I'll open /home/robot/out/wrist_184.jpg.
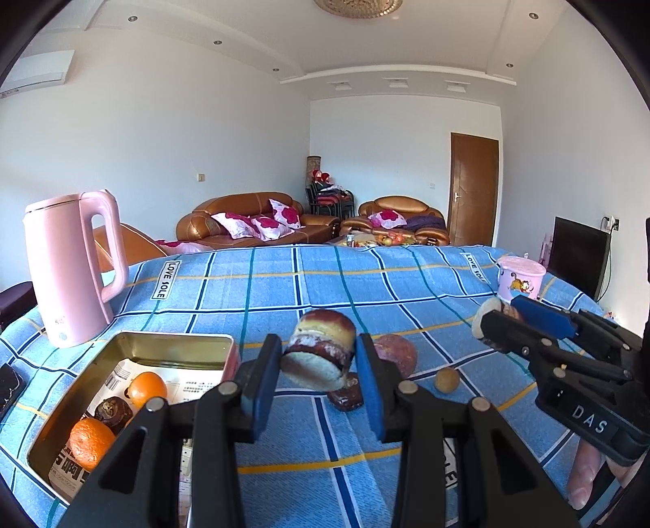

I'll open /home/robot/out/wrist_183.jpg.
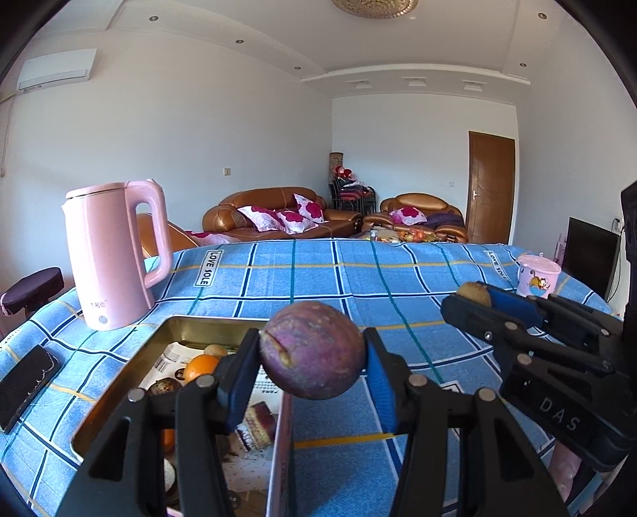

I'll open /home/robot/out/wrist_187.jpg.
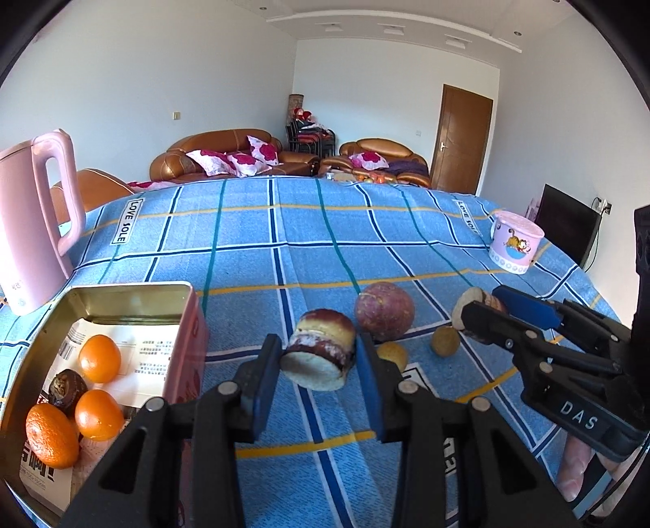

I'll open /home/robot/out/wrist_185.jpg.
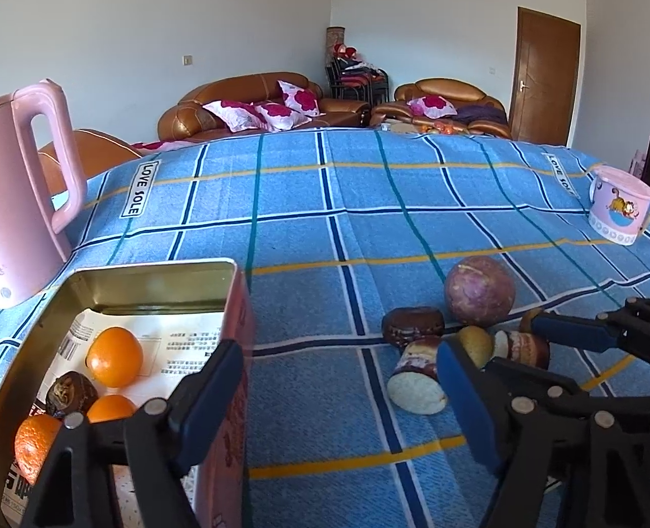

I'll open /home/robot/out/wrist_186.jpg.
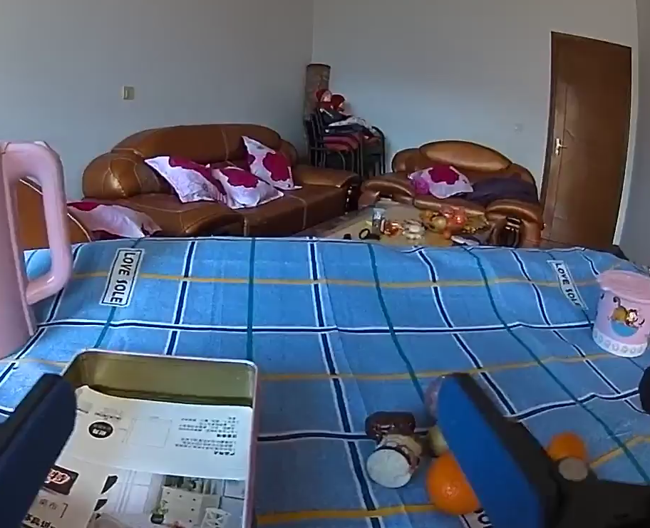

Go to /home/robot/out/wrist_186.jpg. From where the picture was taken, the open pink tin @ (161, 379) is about 0.33 metres away.
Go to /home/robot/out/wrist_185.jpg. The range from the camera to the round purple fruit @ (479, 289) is 0.17 metres.
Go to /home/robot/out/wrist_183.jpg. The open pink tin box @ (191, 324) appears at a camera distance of 0.25 metres.
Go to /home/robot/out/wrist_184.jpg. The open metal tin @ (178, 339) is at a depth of 0.22 metres.
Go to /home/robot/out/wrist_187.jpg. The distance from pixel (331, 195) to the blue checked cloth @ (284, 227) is 0.11 metres.
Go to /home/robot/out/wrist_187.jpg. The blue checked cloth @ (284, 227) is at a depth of 0.33 metres.
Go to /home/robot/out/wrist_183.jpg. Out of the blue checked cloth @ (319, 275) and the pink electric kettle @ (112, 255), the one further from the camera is the blue checked cloth.
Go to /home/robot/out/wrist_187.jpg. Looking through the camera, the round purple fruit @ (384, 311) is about 0.18 metres away.
